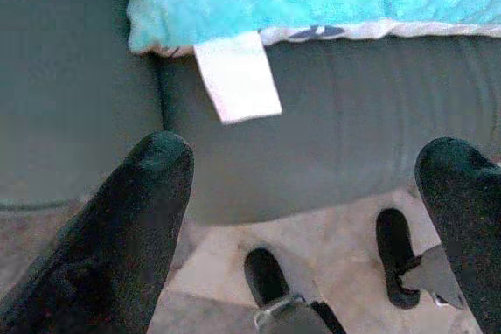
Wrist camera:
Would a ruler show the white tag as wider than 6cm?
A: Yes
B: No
B
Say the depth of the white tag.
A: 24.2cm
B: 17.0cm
A
